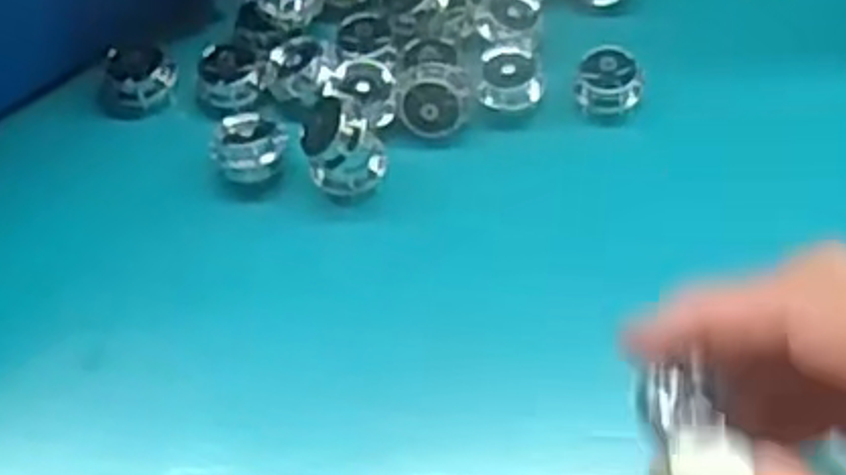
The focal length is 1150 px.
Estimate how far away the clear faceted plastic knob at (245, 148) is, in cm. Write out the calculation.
Edges: (211, 146), (287, 146)
True size ≈ 2.5 cm
Apparent size = 287 - 211 = 76 px
Depth = focal length · true size / apparent size = 1150 · 2.5 / 76 = 37.8 cm
